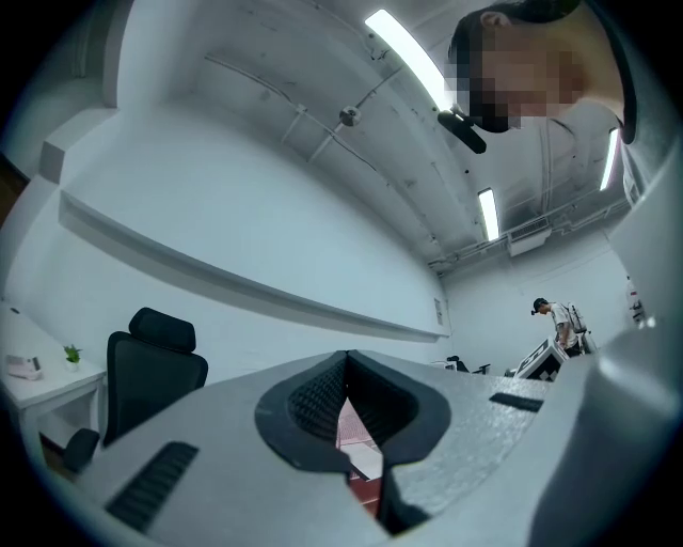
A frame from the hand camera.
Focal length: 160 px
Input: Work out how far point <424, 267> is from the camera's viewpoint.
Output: Estimated at 3.26 m.
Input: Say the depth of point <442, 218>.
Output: Estimated at 2.66 m.
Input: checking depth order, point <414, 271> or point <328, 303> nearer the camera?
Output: Point <328, 303>.
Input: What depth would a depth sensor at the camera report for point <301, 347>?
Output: Roughly 1.11 m from the viewpoint.
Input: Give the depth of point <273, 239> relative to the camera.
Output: I'd say 1.10 m.
